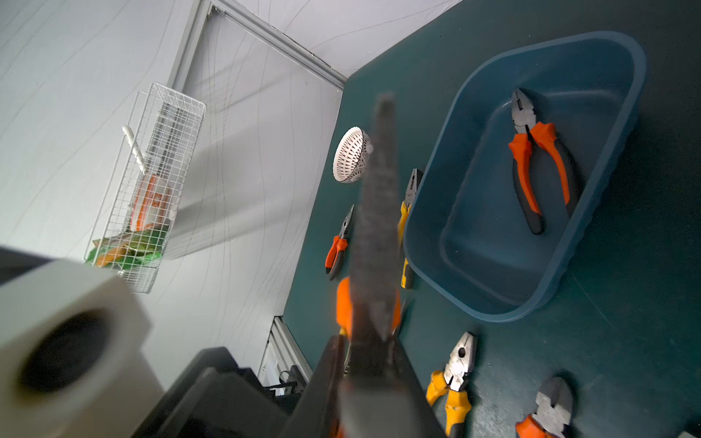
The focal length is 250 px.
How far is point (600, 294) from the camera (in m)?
0.208
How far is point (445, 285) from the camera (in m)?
0.271
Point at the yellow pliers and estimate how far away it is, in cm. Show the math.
Location: (449, 380)
Opposite edges: (430, 382), (466, 385)
Size in the image = √((466 - 430)² + (385 - 382)²) = 36 px
Real size ≈ 3.9 cm
Distance from the camera = focal length × real size / size in the image = 250 × 3.9 / 36 = 27.1 cm
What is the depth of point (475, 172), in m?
0.326
